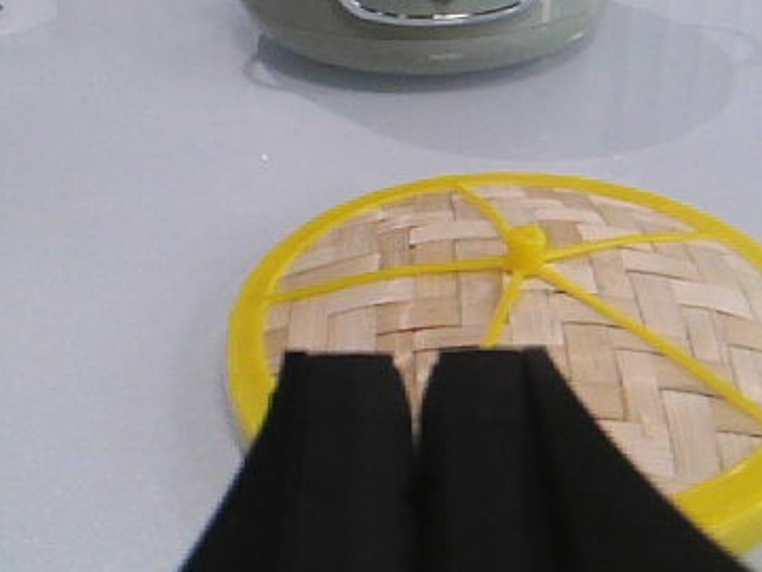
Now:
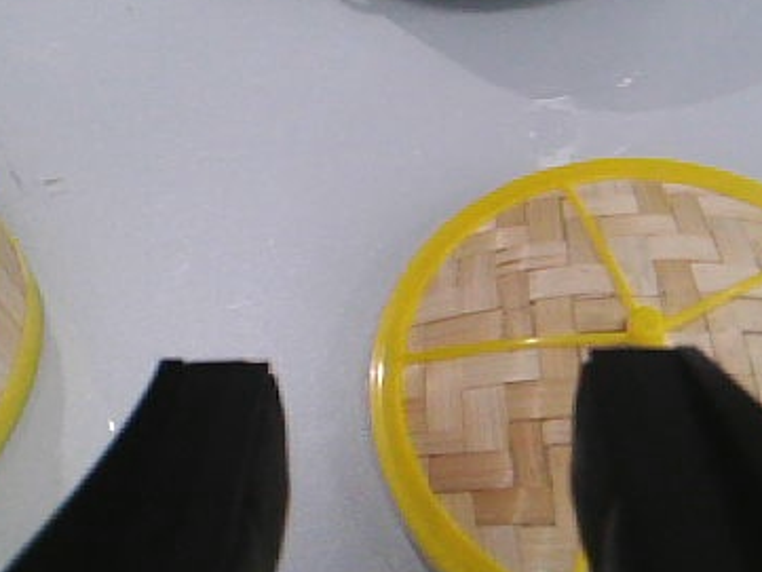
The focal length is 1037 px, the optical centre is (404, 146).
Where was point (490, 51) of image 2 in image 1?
[393, 117]
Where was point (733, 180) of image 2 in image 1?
[622, 191]
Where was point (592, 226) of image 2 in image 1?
[480, 202]
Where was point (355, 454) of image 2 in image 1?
[204, 399]
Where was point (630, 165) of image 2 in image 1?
[521, 177]
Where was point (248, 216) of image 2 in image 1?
[125, 217]
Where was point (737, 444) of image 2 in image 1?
on the gripper
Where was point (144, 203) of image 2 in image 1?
[17, 205]
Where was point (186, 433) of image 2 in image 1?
on the gripper
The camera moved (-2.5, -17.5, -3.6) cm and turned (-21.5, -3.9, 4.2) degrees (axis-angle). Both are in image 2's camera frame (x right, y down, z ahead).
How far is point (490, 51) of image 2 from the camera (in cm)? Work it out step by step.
In image 1: (393, 117)
Lens distortion: small
Corrected for the turn = (393, 117) rotated by (21.5, 3.9, -4.2) degrees = (449, -298)
Parallax in y = -298 − 51 = -349 px
Pixels from centre = -298 − 146 = -444 px
Depth = (focal length × move down − pixels from centre × move ahead) / parallax = (1037 × (-17.5) − (-444) × (-3.6)) / (-349) = (-18147.5 − 1598.4) / (-349) = -19745.9 / (-349) = 56.6 cm
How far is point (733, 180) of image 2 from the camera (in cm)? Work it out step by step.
In image 1: (622, 191)
Lens distortion: small
Corrected for the turn = (622, 191) rotated by (21.5, 3.9, -4.2) degrees = (701, -235)
Parallax in y = -235 − 180 = -415 px
Pixels from centre = -235 − 146 = -381 px
Depth = (focal length × move down − pixels from centre × move ahead) / parallax = (1037 × (-17.5) − (-381) × (-3.6)) / (-415) = (-18147.5 − 1371.6) / (-415) = -19519.1 / (-415) = 47.0 cm
